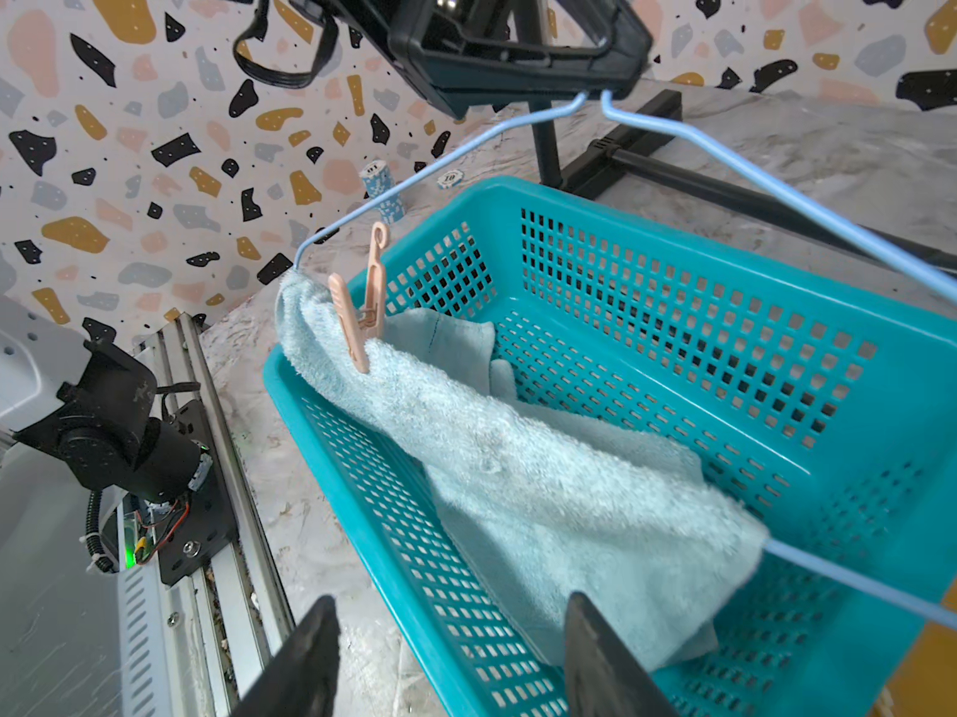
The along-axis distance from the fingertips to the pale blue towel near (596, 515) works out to 5.6 cm.
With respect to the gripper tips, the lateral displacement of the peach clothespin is 5.0 cm left.
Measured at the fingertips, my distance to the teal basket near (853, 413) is 25.4 cm.
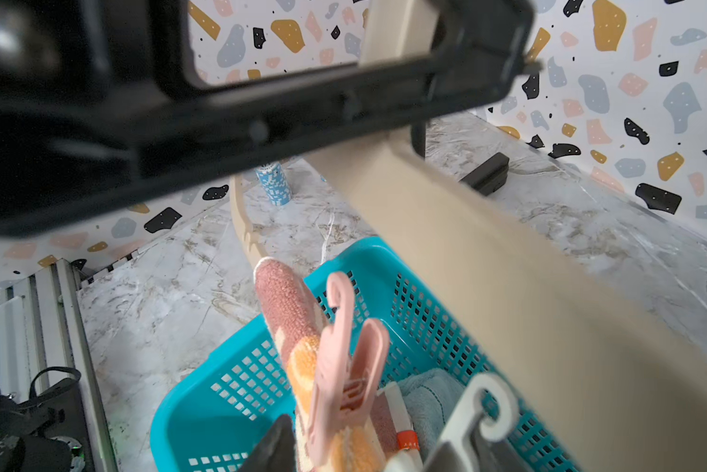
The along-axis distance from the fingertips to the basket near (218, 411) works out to 14.1 cm.
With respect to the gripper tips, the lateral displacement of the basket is 15.5 cm left.
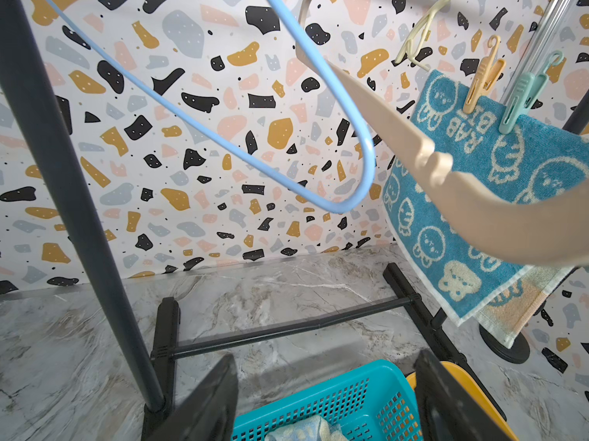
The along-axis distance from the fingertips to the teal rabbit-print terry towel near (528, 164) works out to 21.6 cm.
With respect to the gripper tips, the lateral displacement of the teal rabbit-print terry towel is 22.1 cm right.
